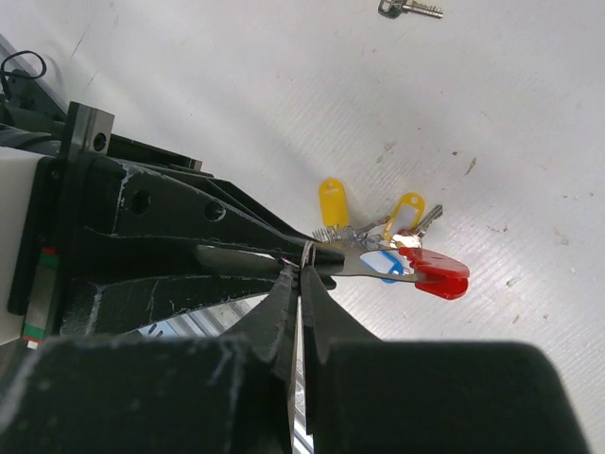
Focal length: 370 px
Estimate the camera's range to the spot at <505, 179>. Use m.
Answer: 0.288 m
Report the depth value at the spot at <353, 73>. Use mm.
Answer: 319 mm
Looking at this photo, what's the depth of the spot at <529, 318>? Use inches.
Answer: 11.4 in
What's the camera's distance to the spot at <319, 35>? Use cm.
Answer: 32.6 cm
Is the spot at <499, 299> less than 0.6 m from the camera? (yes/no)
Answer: Yes
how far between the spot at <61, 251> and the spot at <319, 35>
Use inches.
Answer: 11.6 in
